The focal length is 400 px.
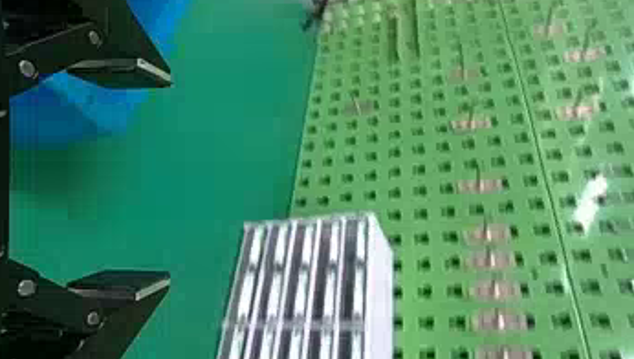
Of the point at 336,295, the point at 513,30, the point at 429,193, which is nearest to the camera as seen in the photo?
the point at 336,295

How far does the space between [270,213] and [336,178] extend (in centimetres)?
17.0

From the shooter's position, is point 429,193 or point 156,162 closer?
point 156,162

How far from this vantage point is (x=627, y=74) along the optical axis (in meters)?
0.738

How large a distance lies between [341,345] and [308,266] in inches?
4.74

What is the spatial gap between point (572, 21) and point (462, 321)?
73.1cm

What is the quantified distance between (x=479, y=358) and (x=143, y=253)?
0.486 meters

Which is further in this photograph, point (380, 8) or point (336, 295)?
point (380, 8)

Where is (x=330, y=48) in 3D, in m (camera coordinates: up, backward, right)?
(0.368, -1.109, 0.040)

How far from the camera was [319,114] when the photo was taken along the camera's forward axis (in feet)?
3.207

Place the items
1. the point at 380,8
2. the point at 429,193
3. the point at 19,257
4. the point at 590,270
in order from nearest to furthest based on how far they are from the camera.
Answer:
1. the point at 19,257
2. the point at 590,270
3. the point at 429,193
4. the point at 380,8

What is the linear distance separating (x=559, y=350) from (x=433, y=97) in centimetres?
55.4

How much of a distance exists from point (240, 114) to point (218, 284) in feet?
0.949

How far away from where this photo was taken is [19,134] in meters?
0.320

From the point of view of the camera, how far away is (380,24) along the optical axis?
1.092m

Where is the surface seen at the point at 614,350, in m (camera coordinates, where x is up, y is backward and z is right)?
(-0.237, -0.516, 0.411)

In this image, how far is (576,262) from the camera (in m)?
0.593

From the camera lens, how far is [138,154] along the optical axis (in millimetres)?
471

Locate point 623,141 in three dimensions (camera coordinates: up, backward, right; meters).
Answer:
(0.067, -0.669, 0.549)

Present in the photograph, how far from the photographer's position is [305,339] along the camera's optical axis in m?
0.522

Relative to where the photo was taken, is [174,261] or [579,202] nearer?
[174,261]

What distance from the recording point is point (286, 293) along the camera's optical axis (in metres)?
0.569

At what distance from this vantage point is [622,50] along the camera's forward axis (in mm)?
773
